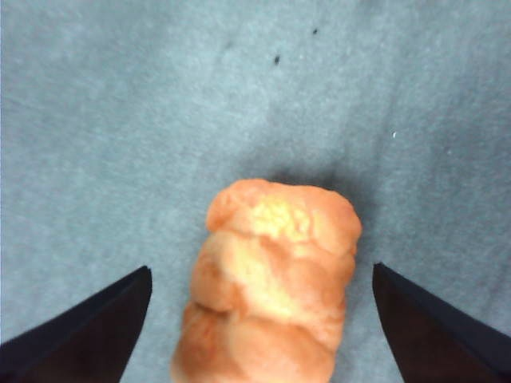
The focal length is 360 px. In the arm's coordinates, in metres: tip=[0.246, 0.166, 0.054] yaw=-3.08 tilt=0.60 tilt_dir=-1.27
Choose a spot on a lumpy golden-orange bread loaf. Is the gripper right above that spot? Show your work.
Lumpy golden-orange bread loaf: pixel (272, 282)
Going straight down, the gripper lands at: (264, 276)
Error right in the image ≈ 0.004 m
Error up in the image ≈ -0.002 m
Image right, in the arm's axes = (cos(yaw), sin(yaw)) = (cos(-3.08), sin(-3.08)) = (-0.998, -0.062)
Image up, in the arm's axes = (-sin(yaw), cos(yaw)) = (0.062, -0.998)
Move = error right * image right + error up * image up = 0.004 * (-0.998, -0.062) + (-0.002) * (0.062, -0.998) = (-0.004, 0.002) m
Goal = tip + move = (0.246, 0.166) + (-0.004, 0.002) = (0.242, 0.168) m
Distance to move = sqrt((-0.004)^2 + 0.002^2) = 0.004 m
Lined up (within 0.02 m)? 0.004 < 0.02, so yes
